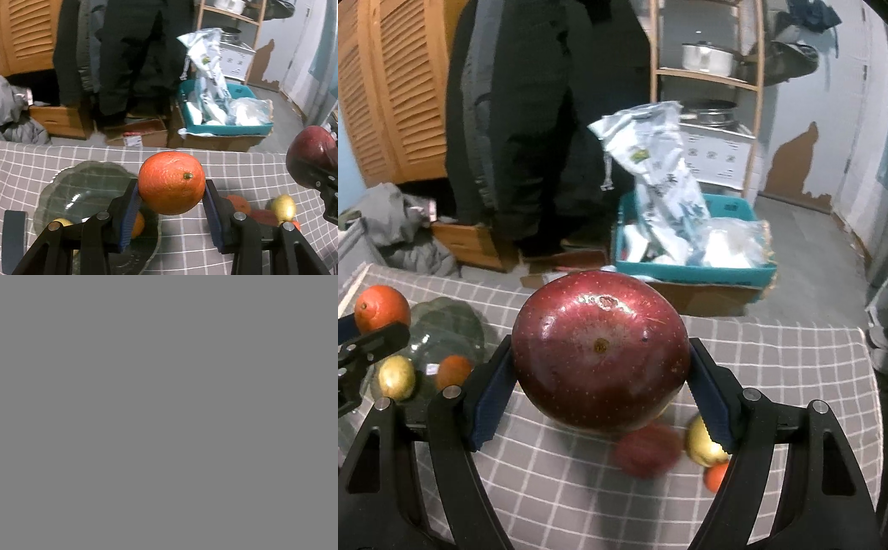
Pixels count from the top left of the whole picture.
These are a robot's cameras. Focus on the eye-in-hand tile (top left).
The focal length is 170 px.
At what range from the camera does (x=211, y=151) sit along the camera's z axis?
40.4cm

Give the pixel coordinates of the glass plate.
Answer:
(74,188)

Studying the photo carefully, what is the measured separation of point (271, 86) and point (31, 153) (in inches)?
83.42

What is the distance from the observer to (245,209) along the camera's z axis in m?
0.278

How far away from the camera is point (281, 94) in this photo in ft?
5.384

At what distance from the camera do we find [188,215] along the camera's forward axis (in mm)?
298

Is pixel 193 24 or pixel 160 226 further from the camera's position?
pixel 193 24

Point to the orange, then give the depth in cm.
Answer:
(171, 184), 9.2 cm

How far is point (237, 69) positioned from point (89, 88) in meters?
0.651

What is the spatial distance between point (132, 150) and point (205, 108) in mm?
326

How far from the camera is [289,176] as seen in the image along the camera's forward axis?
401mm

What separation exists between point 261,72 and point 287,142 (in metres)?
0.867

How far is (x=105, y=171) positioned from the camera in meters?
0.323

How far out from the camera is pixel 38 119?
0.718m

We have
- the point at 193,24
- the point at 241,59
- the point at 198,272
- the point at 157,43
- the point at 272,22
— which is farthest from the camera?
the point at 272,22

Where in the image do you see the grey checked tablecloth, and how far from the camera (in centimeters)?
[194, 271], 22.3 centimeters

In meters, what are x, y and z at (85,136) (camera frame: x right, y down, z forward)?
(-0.441, -0.007, 0.827)

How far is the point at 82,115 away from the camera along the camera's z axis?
75.0 centimetres

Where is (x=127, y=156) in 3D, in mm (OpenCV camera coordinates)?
(-95, 43, 377)

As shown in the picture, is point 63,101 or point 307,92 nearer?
point 63,101
